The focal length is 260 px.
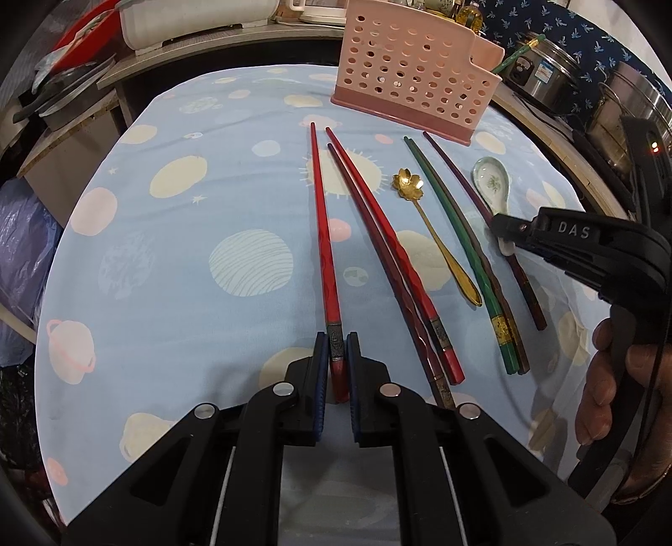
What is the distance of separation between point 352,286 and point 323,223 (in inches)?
1.80

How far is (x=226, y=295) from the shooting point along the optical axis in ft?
0.429

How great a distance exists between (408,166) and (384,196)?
56 millimetres

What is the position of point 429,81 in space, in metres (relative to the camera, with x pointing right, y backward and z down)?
(0.102, -0.213, -0.209)

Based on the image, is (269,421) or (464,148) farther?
(464,148)

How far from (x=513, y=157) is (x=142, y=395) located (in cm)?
47.0

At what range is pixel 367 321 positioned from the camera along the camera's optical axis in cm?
13.5

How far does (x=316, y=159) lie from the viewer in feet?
0.637

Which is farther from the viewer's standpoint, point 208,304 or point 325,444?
point 208,304

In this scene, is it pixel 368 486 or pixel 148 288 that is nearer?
pixel 368 486

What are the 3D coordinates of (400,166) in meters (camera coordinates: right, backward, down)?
(0.057, -0.212, -0.094)

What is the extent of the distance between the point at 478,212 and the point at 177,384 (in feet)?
0.815

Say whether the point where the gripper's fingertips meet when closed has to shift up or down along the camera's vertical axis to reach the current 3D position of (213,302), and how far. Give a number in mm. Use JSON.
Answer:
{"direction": "up", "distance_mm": 19}

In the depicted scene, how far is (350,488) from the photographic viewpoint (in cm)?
9.0

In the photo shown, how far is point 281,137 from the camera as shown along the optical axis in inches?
8.30

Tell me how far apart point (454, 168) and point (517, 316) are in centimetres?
15.5

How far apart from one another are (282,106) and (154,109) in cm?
19.1

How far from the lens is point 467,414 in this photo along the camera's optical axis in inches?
2.39

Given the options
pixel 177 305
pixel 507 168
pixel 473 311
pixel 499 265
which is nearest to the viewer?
pixel 177 305

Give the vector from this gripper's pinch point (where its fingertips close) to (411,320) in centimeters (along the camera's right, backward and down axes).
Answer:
(4.1, -0.6, -0.9)

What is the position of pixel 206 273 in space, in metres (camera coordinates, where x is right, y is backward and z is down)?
(-0.074, -0.135, 0.000)

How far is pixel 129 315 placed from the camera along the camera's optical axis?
0.113m

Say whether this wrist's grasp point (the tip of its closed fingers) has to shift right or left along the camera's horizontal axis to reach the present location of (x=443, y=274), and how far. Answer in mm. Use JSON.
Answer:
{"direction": "right", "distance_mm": 70}

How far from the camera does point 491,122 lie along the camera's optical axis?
349mm

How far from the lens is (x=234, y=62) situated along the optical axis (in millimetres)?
411

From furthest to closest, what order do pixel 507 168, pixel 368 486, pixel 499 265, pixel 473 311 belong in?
pixel 507 168
pixel 499 265
pixel 473 311
pixel 368 486

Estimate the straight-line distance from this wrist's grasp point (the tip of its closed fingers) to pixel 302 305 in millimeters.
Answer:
26
